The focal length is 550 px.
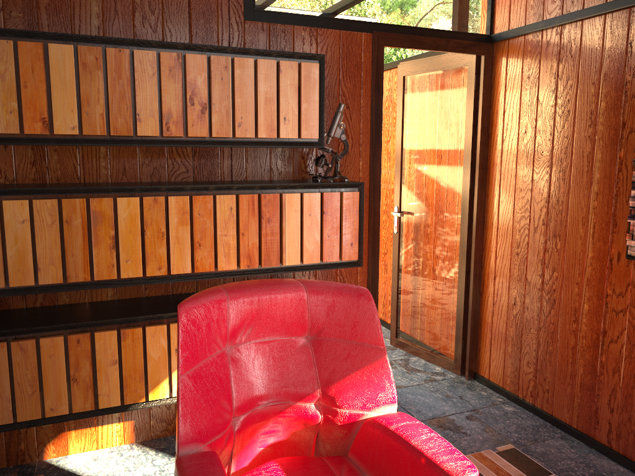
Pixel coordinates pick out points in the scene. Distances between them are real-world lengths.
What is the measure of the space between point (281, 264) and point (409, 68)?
1790 millimetres

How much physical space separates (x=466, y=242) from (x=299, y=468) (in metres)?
2.02

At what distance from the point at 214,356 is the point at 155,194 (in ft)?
2.99

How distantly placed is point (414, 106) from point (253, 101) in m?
1.58

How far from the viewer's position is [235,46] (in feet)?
8.09

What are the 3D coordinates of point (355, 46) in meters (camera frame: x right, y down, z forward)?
(0.19, -0.94, 2.69)

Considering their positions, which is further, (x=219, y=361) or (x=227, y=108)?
(x=227, y=108)

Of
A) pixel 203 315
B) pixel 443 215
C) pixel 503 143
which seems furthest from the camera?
pixel 443 215

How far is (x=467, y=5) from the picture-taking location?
9.61ft

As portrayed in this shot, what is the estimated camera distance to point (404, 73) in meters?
3.53

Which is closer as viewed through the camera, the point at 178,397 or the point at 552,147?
the point at 178,397

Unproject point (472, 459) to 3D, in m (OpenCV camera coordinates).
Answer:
(0.68, 0.98, 2.42)

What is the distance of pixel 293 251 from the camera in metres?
2.37

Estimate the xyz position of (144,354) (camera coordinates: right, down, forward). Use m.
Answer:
(-0.70, 0.47, 2.21)

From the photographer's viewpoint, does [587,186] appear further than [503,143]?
No

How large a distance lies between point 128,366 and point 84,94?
3.43 feet

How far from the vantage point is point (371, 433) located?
1457 millimetres

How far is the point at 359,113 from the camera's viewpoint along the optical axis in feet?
9.02

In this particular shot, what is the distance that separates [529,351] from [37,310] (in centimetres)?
236

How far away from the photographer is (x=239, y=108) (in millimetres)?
2193

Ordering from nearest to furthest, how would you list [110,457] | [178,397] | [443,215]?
[178,397]
[110,457]
[443,215]

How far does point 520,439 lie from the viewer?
2597 millimetres

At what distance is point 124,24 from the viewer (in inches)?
89.6
